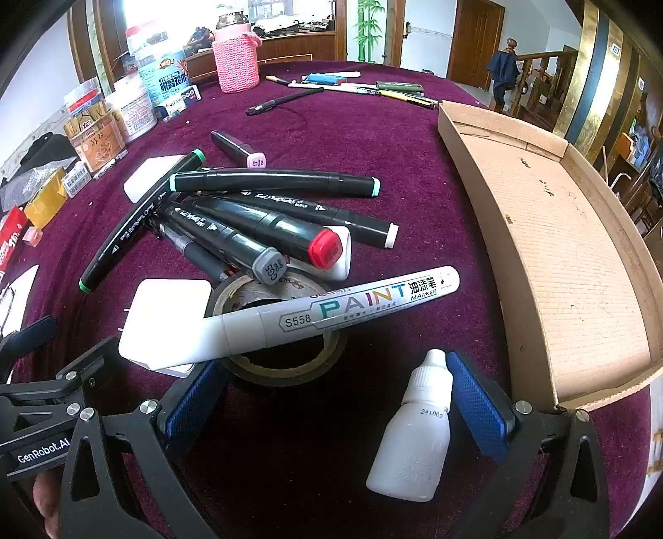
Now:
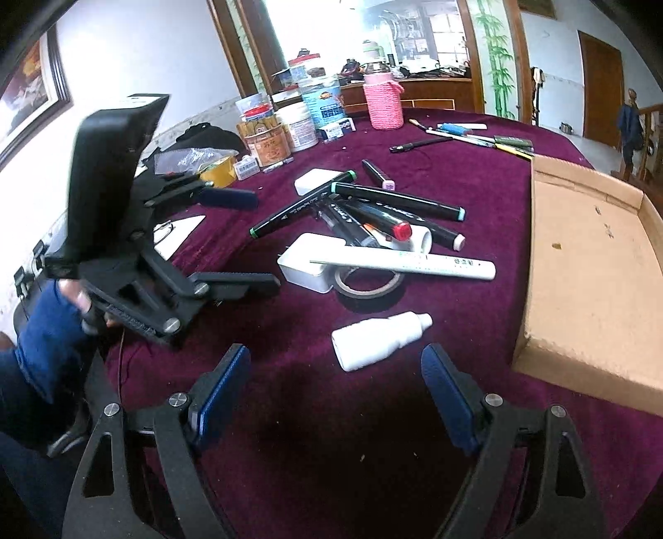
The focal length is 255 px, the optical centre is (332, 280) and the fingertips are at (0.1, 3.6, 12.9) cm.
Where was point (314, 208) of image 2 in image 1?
[153, 221]
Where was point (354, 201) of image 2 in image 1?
[207, 197]
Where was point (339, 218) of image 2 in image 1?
[193, 230]
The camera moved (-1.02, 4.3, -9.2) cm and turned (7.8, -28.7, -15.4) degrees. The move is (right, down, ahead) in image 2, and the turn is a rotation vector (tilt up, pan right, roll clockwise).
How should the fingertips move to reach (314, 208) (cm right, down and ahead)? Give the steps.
Same point in image 1: (153, 221)
Lens distortion: too large to triangulate
Depth: about 29.2 cm
Right of the camera: about -2.2 cm
Down from the camera: about -8.4 cm
From the fingertips = (right, down, depth) - fingertips = (-2.2, -8.4, 29.2) - (0.1, 3.6, 12.9) = (-2.3, -12.0, 16.3) cm
Between the fingers? no
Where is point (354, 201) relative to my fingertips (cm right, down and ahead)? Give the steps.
Same point in image 1: (207, 197)
Lens distortion: too large to triangulate
Depth: about 26.2 cm
Right of the camera: about 2.3 cm
Down from the camera: about -8.4 cm
From the fingertips = (right, down, depth) - fingertips = (2.3, -8.4, 26.2) - (0.1, 3.6, 12.9) = (2.2, -12.0, 13.3) cm
Between the fingers? no
